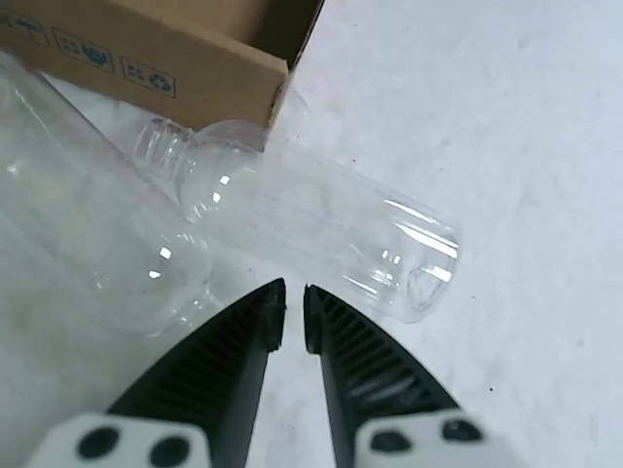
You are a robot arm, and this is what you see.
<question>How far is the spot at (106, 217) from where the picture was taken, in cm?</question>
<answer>16.5 cm</answer>
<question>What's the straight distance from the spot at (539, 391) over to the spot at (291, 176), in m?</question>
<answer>0.140 m</answer>
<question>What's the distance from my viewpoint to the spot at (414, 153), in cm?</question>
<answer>20.6 cm</answer>
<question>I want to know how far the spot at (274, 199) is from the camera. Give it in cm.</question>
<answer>18.2 cm</answer>
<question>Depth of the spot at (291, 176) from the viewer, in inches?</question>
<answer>7.3 in</answer>
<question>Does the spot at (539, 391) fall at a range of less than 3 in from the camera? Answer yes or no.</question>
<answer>No</answer>
